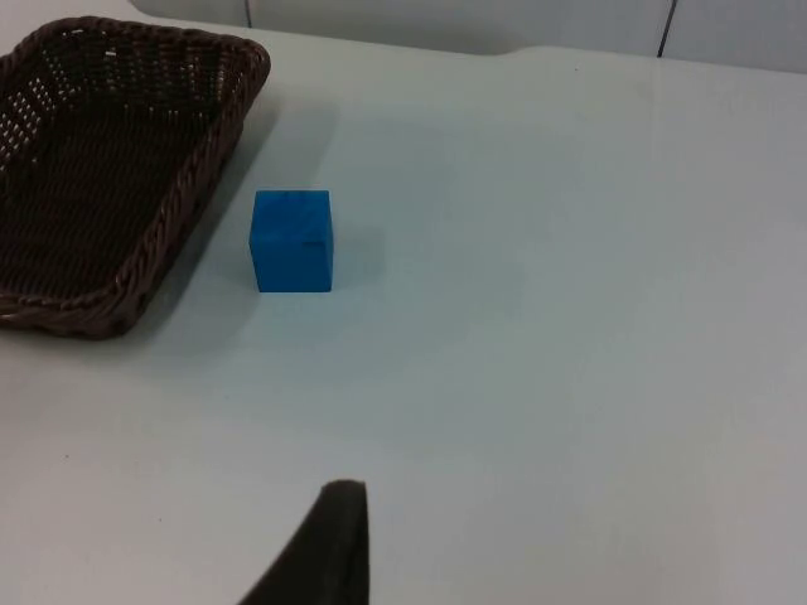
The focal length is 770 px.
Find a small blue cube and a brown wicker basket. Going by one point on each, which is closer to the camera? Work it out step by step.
Small blue cube: pixel (293, 232), depth: about 47.1 cm
Brown wicker basket: pixel (121, 114), depth: about 59.3 cm
Compare the depths: 47.1 < 59.3
Closer to the camera: small blue cube
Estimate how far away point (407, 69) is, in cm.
66.3
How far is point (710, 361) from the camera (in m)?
0.472
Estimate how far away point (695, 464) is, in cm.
42.5
